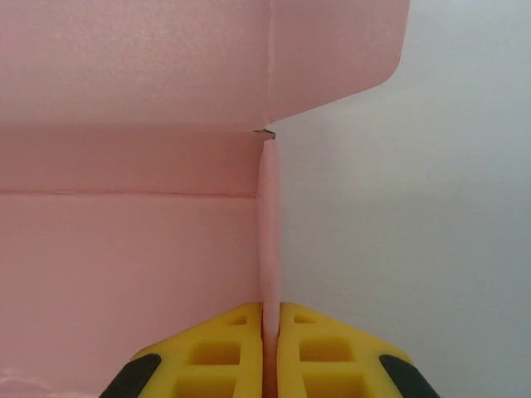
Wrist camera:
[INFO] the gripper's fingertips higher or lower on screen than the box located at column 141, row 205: lower
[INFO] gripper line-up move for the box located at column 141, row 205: 52 mm left and 14 mm up
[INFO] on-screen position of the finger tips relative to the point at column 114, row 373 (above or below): above
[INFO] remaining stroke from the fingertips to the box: 47 mm
